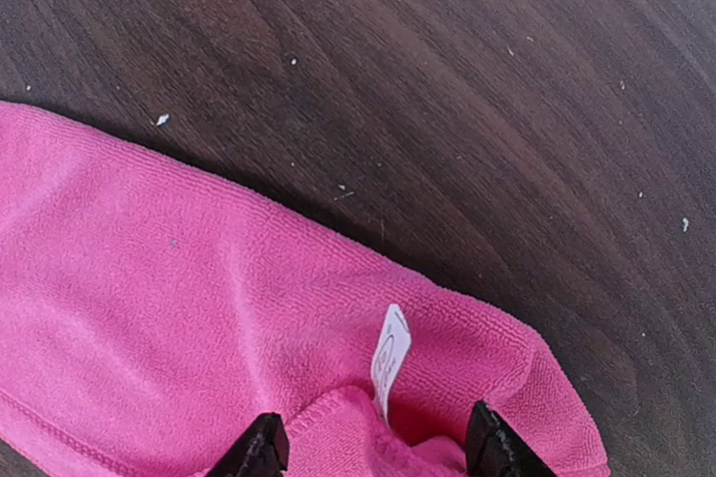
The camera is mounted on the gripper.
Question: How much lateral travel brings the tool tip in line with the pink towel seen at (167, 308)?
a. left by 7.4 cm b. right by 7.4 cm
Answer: a

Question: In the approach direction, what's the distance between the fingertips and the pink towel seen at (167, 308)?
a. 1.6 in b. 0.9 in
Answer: a

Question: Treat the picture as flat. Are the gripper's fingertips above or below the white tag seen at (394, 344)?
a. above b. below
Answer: b

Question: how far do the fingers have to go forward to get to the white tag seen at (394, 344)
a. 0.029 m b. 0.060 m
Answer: a

